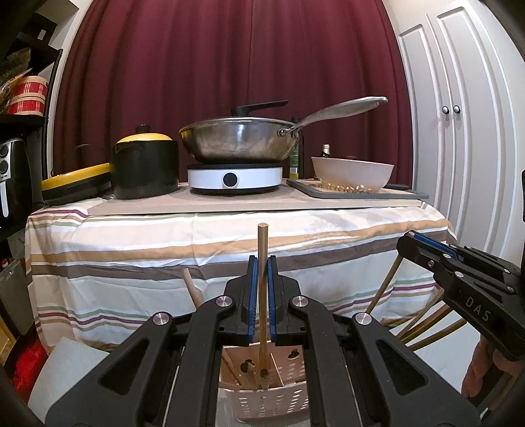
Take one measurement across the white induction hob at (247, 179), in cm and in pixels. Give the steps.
True span ~ 23.2 cm
Edge pixels: (188, 180), (282, 179)
Apparent span = sqrt((282 - 188)**2 + (180 - 179)**2) = 94 px
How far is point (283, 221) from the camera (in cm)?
37.6
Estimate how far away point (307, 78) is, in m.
0.749
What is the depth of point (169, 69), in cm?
66.1
